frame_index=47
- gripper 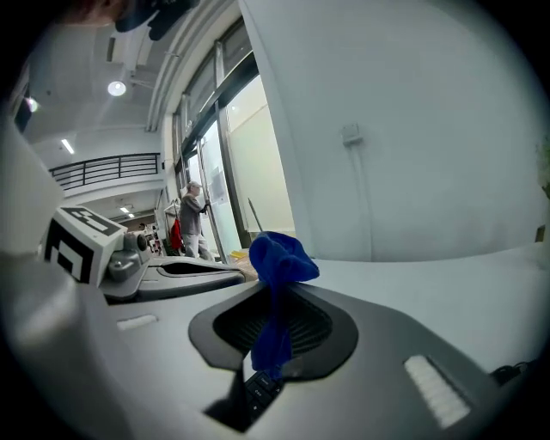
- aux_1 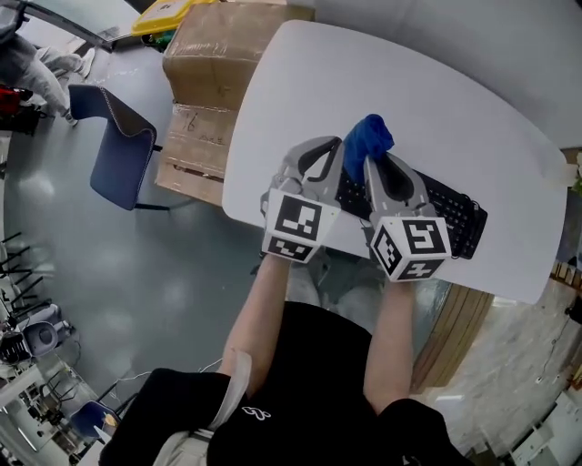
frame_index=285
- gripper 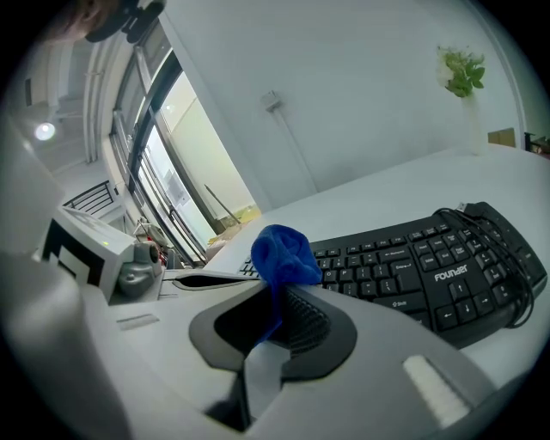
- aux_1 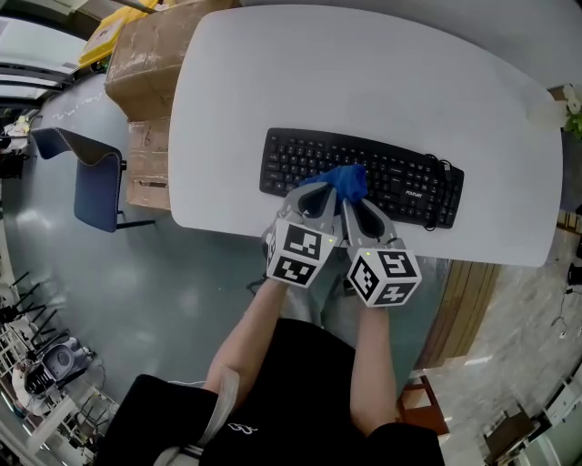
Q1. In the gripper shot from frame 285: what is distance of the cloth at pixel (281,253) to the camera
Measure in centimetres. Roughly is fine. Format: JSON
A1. {"estimate_cm": 10}

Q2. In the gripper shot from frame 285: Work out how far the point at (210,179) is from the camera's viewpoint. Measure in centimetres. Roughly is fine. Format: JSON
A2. {"estimate_cm": 127}

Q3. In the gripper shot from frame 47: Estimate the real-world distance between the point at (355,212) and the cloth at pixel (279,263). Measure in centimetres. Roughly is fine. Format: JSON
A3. {"estimate_cm": 54}

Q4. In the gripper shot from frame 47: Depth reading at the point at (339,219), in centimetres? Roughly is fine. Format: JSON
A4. {"estimate_cm": 56}

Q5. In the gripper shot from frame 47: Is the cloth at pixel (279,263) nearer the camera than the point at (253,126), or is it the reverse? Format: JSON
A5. {"estimate": "cloth at pixel (279,263)"}

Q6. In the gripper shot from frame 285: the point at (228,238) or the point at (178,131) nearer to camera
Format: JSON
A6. {"estimate": "point at (228,238)"}

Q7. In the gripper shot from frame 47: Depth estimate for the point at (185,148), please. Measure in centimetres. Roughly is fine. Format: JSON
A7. {"estimate_cm": 218}

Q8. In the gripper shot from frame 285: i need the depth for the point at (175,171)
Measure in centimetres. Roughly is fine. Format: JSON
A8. {"estimate_cm": 136}

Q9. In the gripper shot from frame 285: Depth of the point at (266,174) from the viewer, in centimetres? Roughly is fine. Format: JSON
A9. {"estimate_cm": 71}

